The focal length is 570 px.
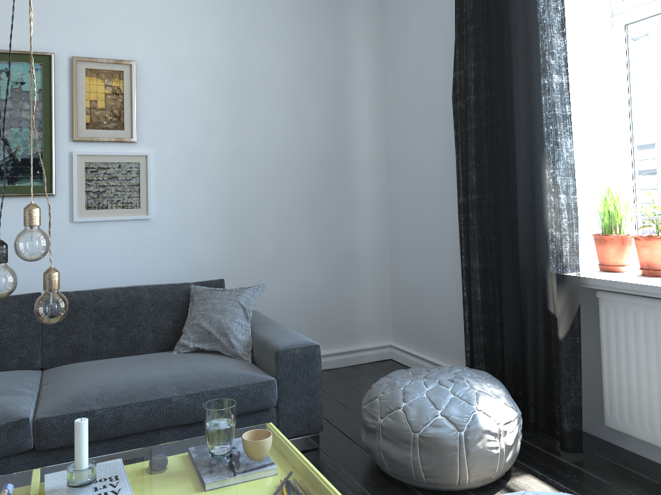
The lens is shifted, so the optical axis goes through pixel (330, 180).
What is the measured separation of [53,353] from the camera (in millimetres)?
2809

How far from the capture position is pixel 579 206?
284 centimetres

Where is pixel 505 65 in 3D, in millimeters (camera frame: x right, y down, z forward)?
(876, -575, 2851)

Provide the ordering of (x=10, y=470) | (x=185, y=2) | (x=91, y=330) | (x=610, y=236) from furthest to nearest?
(x=185, y=2)
(x=91, y=330)
(x=610, y=236)
(x=10, y=470)

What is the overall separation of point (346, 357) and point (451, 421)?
71.9 inches

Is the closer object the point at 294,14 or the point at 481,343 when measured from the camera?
the point at 481,343

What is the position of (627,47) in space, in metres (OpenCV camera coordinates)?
(1.53, -0.68, 2.92)

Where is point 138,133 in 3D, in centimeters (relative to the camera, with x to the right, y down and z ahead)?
(-117, -28, 345)

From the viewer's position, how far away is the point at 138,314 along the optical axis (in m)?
2.99

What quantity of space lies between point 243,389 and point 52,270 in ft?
4.34

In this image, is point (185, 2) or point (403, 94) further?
point (403, 94)

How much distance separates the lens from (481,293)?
9.80ft

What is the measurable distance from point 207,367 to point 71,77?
1874 millimetres

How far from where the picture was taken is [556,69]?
2538mm

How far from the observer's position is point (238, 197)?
12.1 ft

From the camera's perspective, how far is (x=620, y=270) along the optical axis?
8.69 feet

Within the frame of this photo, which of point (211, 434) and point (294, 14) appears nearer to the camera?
point (211, 434)

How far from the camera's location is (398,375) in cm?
258

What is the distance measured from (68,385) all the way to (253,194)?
1643 millimetres

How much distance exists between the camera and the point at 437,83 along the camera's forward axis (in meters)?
3.59

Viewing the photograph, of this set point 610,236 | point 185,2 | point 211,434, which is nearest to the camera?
point 211,434

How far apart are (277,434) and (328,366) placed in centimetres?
821

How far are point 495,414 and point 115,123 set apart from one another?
259 centimetres
